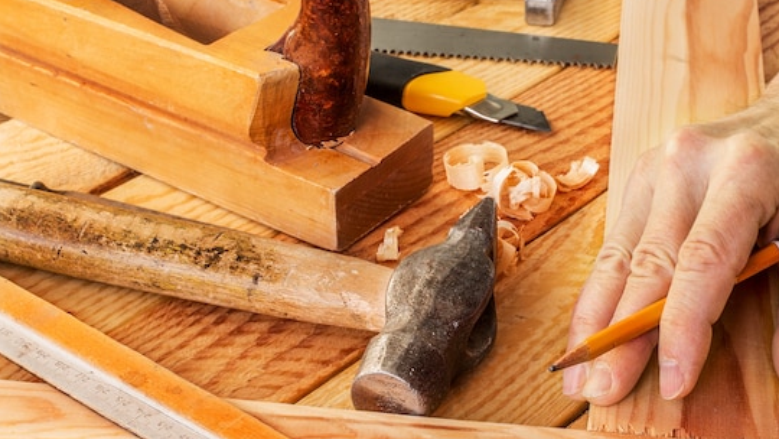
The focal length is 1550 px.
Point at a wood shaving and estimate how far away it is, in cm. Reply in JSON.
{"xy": [522, 189], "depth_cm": 88.3}
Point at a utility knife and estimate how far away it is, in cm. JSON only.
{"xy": [445, 93], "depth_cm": 95.3}
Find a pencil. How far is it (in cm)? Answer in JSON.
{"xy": [657, 308], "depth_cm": 75.0}
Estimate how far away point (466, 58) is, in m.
1.031
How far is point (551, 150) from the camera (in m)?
0.939
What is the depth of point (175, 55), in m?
0.846
